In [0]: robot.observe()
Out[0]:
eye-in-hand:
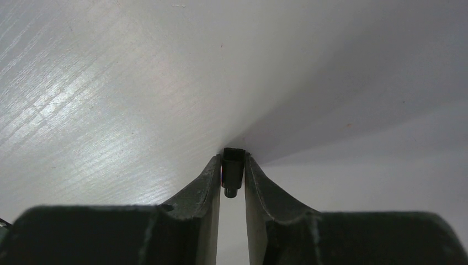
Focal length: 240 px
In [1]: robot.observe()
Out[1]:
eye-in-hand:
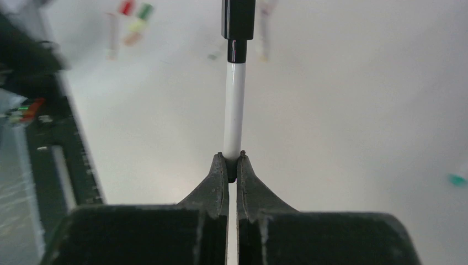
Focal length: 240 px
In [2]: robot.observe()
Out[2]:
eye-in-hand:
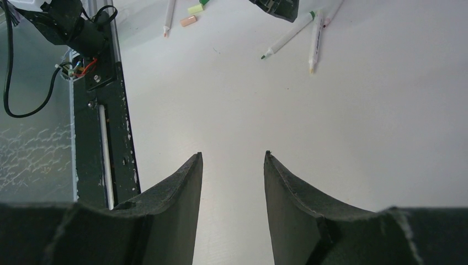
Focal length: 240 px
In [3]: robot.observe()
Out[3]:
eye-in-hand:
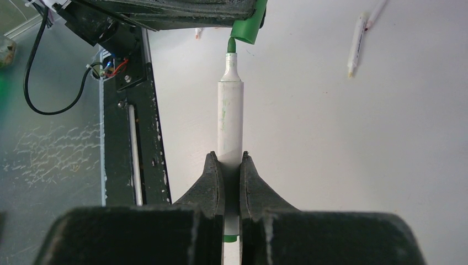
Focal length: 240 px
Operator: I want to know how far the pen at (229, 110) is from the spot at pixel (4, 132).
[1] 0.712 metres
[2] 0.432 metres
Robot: [1]
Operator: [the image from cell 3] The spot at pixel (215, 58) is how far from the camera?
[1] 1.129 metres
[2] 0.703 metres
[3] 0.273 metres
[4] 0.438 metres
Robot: [4]
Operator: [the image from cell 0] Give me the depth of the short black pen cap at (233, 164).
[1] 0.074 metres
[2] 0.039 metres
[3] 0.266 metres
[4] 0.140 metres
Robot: [4]
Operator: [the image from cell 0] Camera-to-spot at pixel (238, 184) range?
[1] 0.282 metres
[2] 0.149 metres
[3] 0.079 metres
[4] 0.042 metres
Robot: [2]
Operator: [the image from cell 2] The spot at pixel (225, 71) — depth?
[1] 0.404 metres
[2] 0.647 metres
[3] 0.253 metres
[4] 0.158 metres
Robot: [1]
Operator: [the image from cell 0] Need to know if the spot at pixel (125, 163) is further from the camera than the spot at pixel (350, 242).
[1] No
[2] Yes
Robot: [2]
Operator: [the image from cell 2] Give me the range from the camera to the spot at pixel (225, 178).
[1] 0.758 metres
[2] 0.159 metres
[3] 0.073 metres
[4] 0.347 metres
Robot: [4]
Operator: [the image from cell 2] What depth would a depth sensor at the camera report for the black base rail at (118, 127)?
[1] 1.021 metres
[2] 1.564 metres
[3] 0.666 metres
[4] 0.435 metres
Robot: [4]
